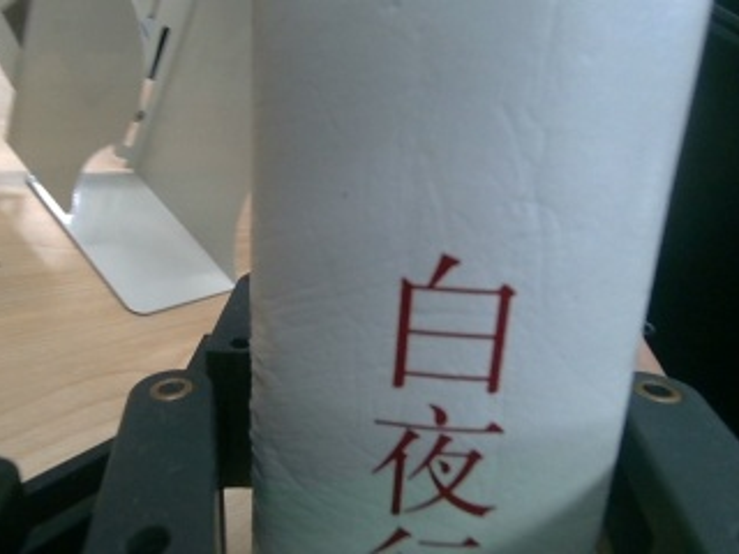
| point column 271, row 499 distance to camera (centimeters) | 6.6 |
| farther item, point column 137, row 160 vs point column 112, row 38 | point column 137, row 160 |
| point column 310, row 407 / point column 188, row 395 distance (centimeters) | 2.3 |
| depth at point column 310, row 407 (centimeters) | 6.1 |
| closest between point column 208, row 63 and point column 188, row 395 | point column 188, row 395 |
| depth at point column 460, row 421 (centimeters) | 6.0 |
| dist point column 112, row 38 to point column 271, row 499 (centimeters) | 25.6 |
